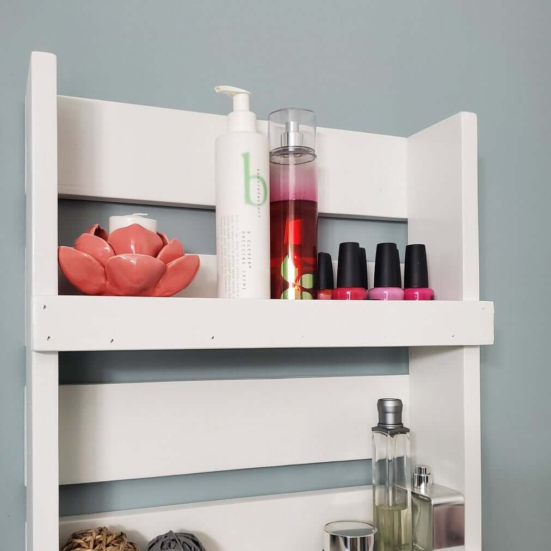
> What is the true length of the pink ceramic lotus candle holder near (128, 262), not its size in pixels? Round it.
5 inches.
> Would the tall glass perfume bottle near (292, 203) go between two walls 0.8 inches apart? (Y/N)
N.
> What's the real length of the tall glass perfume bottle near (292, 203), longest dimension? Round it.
7 inches.
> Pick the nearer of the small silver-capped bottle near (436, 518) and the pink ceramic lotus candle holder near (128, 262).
The pink ceramic lotus candle holder.
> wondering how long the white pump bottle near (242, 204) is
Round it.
8 inches.
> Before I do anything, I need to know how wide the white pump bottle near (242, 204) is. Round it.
2 inches.
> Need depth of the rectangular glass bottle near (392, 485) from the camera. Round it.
37 inches.
